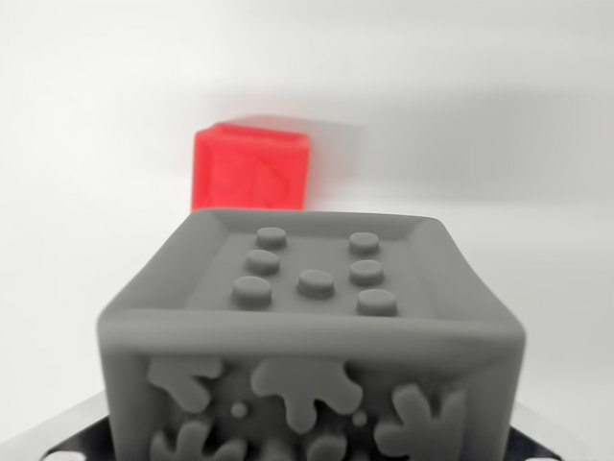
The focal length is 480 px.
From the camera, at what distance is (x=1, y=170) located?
0.932 feet

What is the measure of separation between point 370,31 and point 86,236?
0.20 metres

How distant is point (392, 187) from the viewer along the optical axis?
0.28 m

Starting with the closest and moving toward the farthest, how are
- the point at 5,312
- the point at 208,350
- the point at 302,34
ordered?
the point at 208,350 → the point at 302,34 → the point at 5,312

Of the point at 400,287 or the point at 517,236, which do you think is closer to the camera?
the point at 400,287

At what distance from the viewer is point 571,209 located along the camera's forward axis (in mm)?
286

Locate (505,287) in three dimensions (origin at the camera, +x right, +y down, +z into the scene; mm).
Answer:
(117, 34, 300)

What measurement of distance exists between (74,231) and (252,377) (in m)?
0.26

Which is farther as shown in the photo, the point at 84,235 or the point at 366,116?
the point at 84,235

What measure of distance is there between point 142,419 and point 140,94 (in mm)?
235

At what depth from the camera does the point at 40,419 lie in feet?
1.09

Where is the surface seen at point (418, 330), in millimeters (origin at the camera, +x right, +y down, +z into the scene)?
(15, 14, 69)

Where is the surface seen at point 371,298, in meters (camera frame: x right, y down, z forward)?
(0.009, 0.010, 0.074)

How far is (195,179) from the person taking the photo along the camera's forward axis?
0.23 m

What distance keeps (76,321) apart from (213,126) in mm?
157

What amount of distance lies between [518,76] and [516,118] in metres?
0.02

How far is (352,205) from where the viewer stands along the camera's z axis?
0.29 metres

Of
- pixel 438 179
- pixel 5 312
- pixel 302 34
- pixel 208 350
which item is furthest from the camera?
pixel 5 312

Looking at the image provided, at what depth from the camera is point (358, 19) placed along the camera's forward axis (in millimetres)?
258

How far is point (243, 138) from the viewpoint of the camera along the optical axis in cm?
23.1

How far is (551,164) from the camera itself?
278mm

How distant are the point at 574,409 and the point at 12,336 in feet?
1.21
